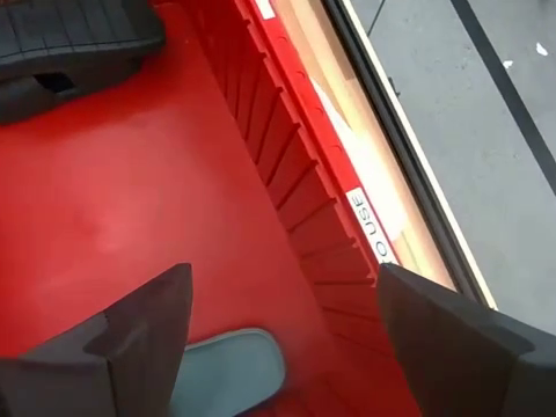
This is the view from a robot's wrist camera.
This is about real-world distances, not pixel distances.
Q1. How far is the spot at pixel (202,320) from the spot at pixel (212,307)? A rough figure will do.
A1. Approx. 18 millimeters

Q2. Estimate the real-world distance between the spot at pixel (134,282) and the spot at pixel (268,313). A rough figure will do.
A2. Approx. 160 millimeters

Q3. What's the distance from my viewpoint to the spot at pixel (504,20)? A rough figure will do.
A3. Approx. 1617 millimeters

